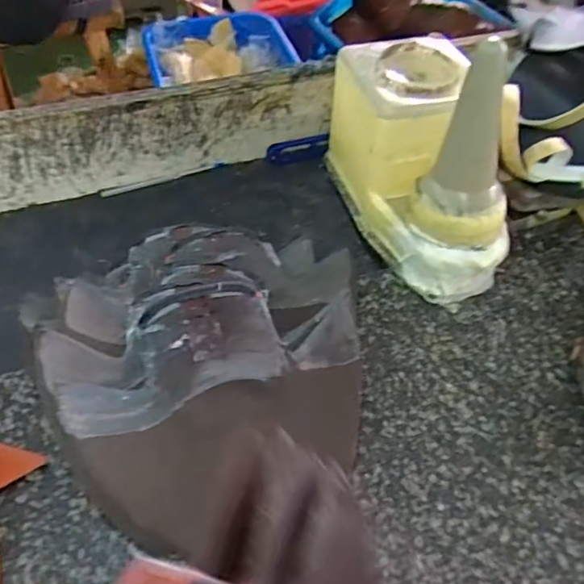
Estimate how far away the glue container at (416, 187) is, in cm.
45.2
